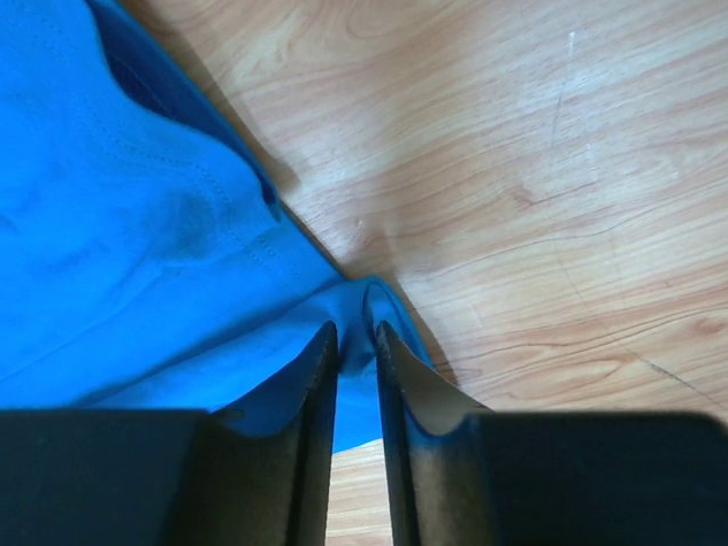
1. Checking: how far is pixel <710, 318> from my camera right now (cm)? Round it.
15
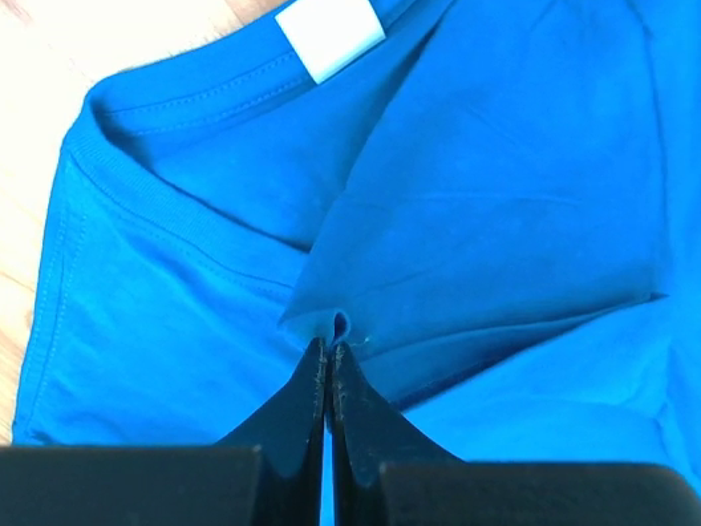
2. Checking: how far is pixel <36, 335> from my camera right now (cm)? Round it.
19
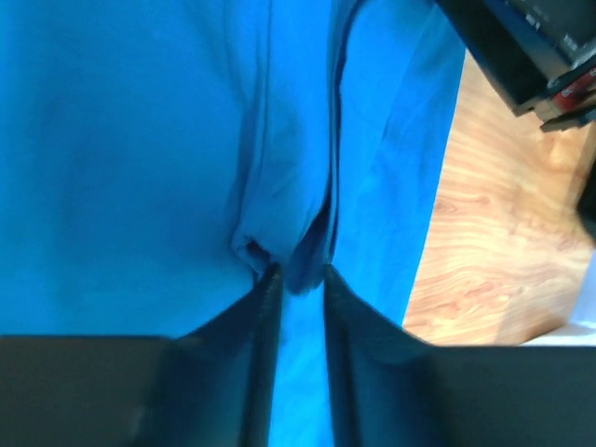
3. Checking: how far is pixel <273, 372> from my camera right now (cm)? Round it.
13
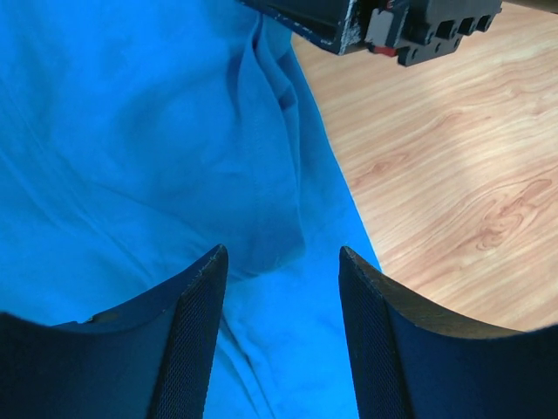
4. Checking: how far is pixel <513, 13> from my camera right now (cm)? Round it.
23
